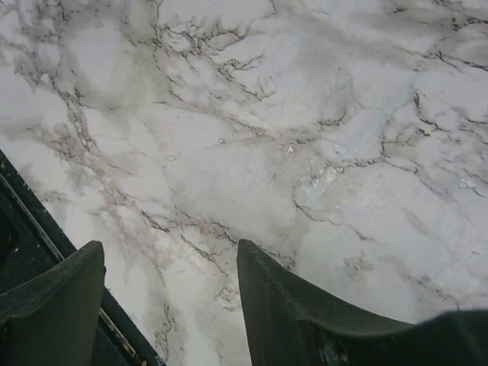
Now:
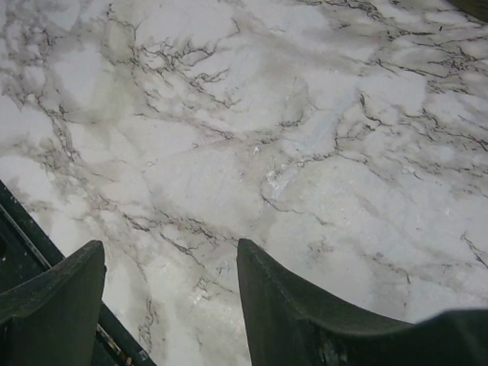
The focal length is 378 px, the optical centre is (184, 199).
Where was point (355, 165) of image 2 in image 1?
[403, 174]
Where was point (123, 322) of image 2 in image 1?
[138, 326]
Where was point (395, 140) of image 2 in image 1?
[453, 148]
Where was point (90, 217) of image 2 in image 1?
[106, 212]
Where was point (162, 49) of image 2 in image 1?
[188, 29]
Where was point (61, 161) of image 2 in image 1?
[76, 149]
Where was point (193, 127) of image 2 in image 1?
[220, 120]
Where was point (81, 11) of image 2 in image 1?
out of view
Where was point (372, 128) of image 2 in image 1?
[426, 133]
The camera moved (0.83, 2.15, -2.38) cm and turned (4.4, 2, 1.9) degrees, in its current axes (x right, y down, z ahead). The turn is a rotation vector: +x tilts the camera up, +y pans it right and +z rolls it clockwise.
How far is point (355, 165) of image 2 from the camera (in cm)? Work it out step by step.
In image 1: (403, 174)
Lens distortion: small
Without the rotation = (403, 174) rotated by (-4.4, -2, -1.9) degrees = (385, 196)
Shift in y = 196 - 165 = 31 px
Pixels from centre = 196 - 199 = -3 px
Depth = (focal length * move down - pixels from centre * move ahead) / shift = (378 * 2.15 - (-3) * (-2.38)) / 31 = (812.7 - 7.14) / 31 = 805.56 / 31 = 26.0 cm
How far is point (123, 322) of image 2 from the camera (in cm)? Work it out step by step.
In image 1: (138, 326)
Lens distortion: small
Without the rotation = (138, 326) rotated by (-4.4, -2, -1.9) degrees = (128, 362)
Shift in y = 362 - 322 = 40 px
Pixels from centre = 362 - 199 = 163 px
Depth = (focal length * move down - pixels from centre * move ahead) / shift = (378 * 2.15 - 163 * (-2.38)) / 40 = (812.7 - (-387.94)) / 40 = 1200.64 / 40 = 30.0 cm
